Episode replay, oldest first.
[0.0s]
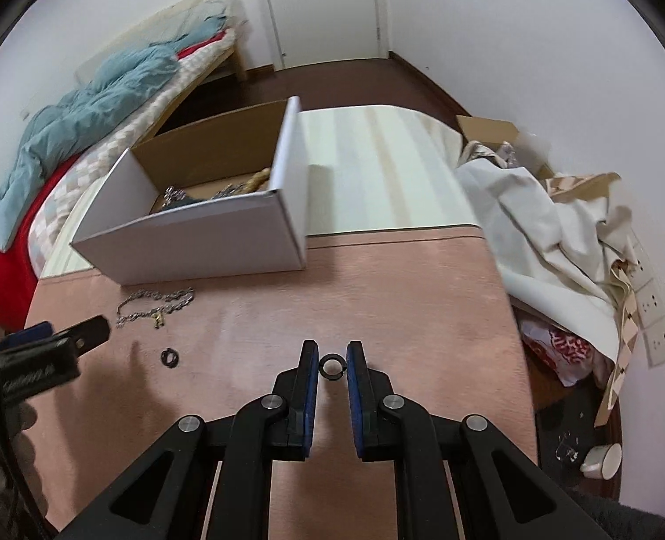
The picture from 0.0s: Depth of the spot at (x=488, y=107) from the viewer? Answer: 81.2 cm
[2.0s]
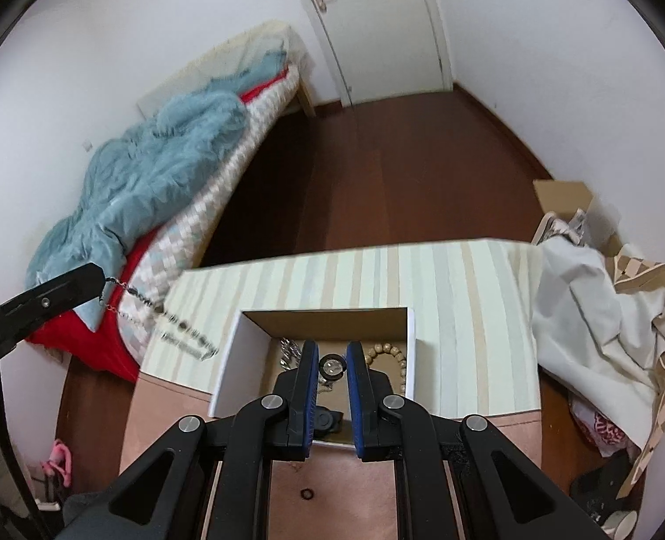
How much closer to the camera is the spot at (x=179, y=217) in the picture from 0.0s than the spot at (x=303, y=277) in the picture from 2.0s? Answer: 24.6 cm
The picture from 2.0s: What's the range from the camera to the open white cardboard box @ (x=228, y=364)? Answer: 24.7 cm
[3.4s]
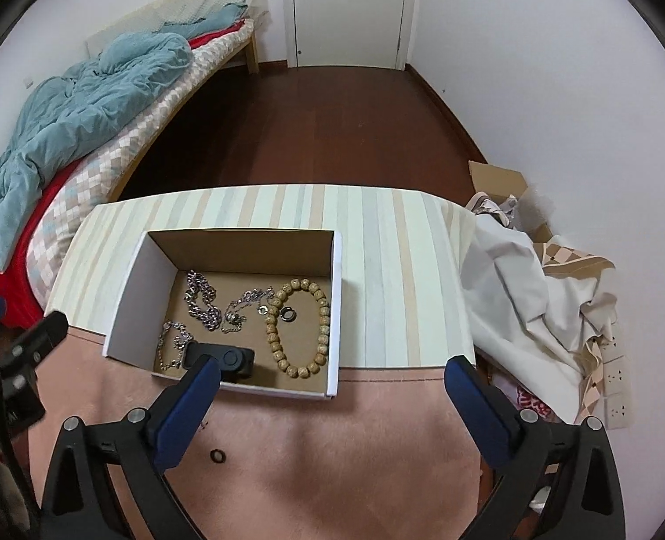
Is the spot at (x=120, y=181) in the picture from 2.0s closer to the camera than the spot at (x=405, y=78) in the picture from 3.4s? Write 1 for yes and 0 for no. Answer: 1
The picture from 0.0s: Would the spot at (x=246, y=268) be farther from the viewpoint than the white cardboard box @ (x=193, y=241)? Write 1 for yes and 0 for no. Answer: 1
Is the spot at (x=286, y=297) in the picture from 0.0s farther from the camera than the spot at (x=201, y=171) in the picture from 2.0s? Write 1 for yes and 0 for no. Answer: 0
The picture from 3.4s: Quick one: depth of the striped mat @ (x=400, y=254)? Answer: 28.1 cm
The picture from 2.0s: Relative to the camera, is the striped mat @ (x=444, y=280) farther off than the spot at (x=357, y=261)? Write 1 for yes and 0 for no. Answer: 0
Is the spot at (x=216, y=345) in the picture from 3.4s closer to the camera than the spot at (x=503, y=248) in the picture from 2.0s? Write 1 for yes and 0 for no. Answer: 1
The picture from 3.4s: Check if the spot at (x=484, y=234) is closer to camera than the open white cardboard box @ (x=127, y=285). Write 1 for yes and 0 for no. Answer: 0
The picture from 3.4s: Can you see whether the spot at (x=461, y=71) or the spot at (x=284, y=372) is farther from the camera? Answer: The spot at (x=461, y=71)
